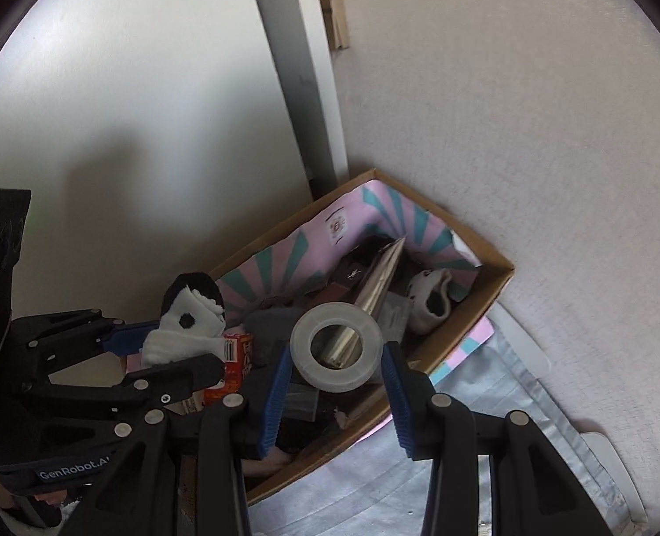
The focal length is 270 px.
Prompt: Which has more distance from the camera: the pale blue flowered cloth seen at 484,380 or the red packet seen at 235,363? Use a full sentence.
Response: Comparing the red packet seen at 235,363 with the pale blue flowered cloth seen at 484,380, the object at greater depth is the pale blue flowered cloth.

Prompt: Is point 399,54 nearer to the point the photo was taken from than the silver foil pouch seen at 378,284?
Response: yep

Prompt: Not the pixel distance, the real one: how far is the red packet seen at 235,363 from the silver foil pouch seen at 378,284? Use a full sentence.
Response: Taking depth into account, the red packet seen at 235,363 and the silver foil pouch seen at 378,284 are 13.0 centimeters apart.

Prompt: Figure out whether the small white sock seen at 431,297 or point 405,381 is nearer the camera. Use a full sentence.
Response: Depth-wise, of point 405,381 and the small white sock seen at 431,297, the nearer is point 405,381.

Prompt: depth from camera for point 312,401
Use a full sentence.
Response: The estimated depth of point 312,401 from the camera is 19.2 centimeters.

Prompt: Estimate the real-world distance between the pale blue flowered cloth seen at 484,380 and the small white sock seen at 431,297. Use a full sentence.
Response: A straight line from the pale blue flowered cloth seen at 484,380 to the small white sock seen at 431,297 would be 10.4 centimeters long.

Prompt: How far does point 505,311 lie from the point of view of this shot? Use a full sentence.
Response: Seen from the camera, point 505,311 lies at a depth of 21.0 centimeters.

